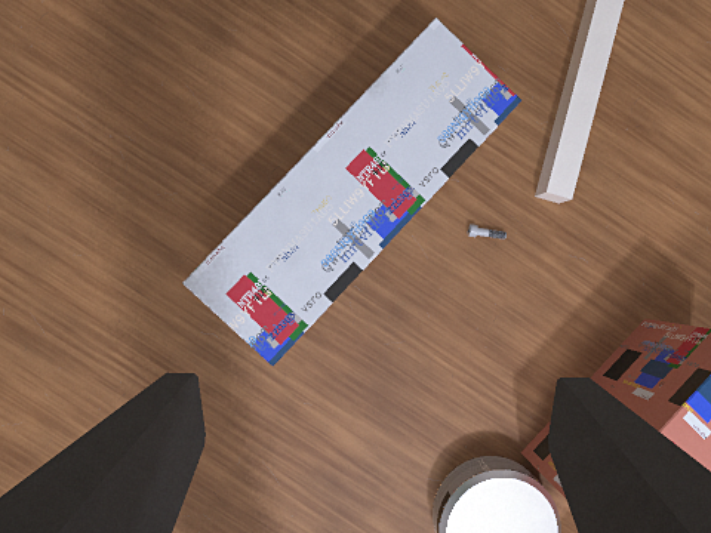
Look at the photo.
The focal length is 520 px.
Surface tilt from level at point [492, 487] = 1 degree
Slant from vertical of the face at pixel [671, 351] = 0 degrees
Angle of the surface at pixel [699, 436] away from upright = 90 degrees
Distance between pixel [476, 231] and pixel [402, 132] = 10.4 centimetres
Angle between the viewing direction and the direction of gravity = 2 degrees
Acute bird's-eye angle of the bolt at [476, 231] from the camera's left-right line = 8 degrees
